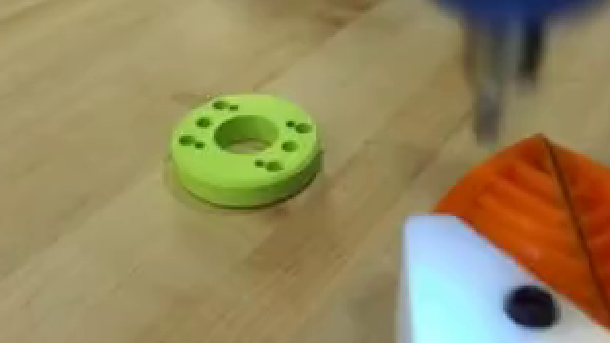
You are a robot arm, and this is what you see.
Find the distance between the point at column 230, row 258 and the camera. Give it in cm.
39
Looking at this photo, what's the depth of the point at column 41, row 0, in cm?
61
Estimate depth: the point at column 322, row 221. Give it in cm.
41
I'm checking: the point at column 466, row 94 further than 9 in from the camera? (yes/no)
yes
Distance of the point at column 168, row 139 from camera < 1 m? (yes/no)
yes
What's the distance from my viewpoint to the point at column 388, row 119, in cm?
48
